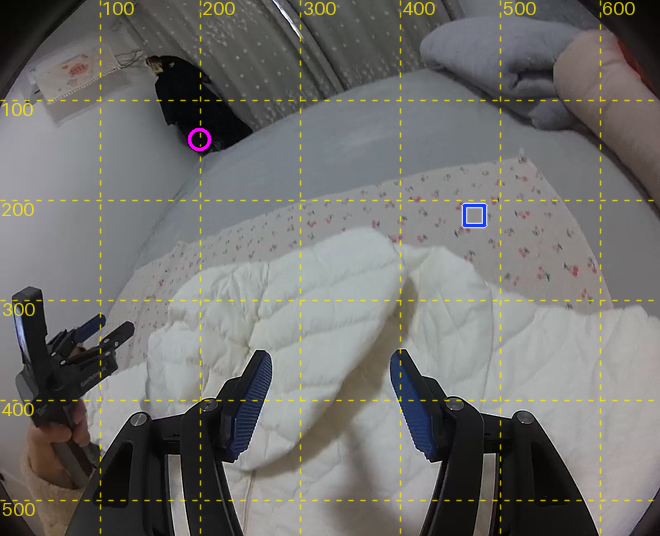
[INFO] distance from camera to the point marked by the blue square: 23.5 cm
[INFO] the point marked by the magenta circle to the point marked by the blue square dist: 200.8 cm
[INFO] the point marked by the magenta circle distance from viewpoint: 150.2 cm
